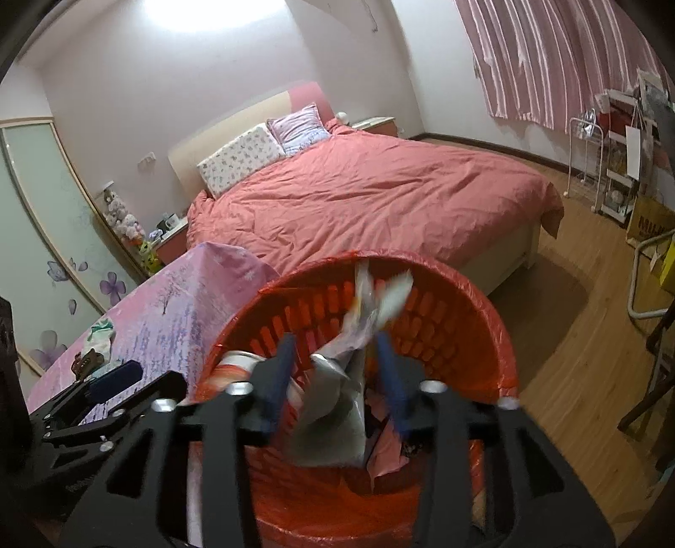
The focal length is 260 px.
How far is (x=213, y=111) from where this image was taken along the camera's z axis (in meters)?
1.761

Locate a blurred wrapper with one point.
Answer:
(371, 304)

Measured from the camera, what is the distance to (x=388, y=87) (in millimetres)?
2258

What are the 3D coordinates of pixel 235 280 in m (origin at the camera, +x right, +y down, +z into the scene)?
(-0.203, 0.012, 0.492)

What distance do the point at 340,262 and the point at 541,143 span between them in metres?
2.333

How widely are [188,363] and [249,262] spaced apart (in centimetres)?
31.8

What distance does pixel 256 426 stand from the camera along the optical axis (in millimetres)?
65

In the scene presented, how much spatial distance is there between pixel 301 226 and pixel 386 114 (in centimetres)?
223.7

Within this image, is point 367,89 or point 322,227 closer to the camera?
point 322,227

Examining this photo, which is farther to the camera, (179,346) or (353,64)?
(353,64)

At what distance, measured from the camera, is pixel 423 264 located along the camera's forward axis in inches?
9.01

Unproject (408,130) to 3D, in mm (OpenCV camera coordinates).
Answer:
(809, -1663, 2606)

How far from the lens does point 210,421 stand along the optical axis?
0.060 metres

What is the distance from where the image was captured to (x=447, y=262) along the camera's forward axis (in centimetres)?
63.2

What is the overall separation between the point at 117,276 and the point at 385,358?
8.189 ft

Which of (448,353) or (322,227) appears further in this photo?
(322,227)

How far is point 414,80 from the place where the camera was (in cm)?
224.6

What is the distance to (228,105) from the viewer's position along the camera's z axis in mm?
1791
